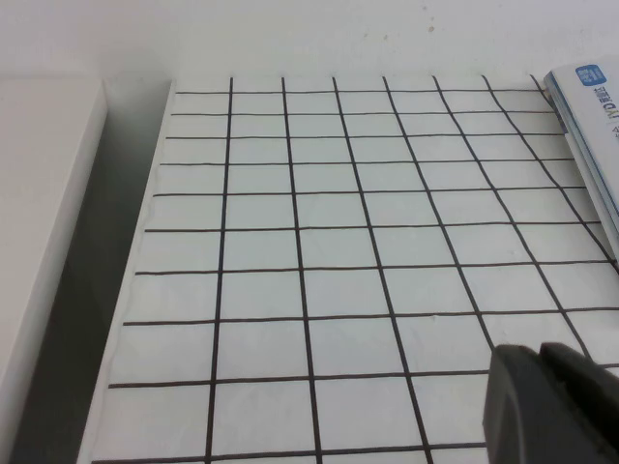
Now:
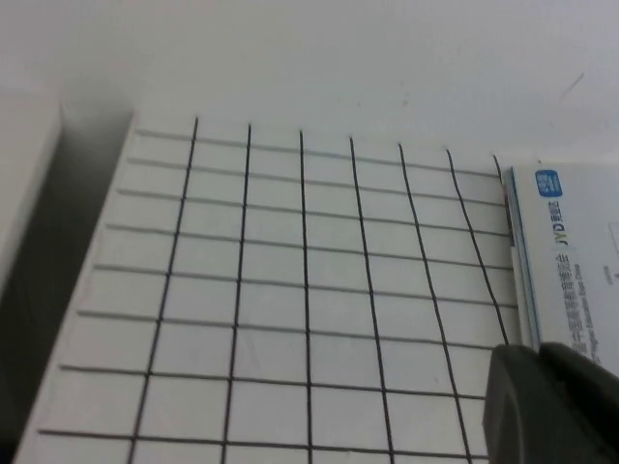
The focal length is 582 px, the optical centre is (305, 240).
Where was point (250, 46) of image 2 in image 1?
out of view
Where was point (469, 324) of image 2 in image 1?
[537, 202]
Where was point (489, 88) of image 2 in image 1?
out of view
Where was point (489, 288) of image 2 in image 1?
[553, 172]
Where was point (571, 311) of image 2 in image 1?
out of view
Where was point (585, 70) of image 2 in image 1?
out of view
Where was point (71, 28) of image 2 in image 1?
out of view
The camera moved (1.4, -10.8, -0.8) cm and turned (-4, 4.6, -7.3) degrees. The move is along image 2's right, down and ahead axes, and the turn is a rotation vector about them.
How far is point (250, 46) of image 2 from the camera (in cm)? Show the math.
Same point in image 1: out of view, so can't triangulate
Estimated depth ≈ 52.9 cm
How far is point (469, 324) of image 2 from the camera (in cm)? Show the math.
Same point in image 1: (537, 202)
Lens distortion: small
With the camera's turn undone = (537, 202) rotated by (4, -4.6, 7.3) degrees = (491, 189)
Disparity in y = 189 − 324 = -135 px
Pixels from centre = 189 − 240 = -51 px
Depth = (focal length × move down − pixels from centre × move ahead) / disparity = (582 × (-10.8) − (-51) × (-0.8)) / (-135) = (-6285.6 − 40.8) / (-135) = -6326.4 / (-135) = 46.9 cm
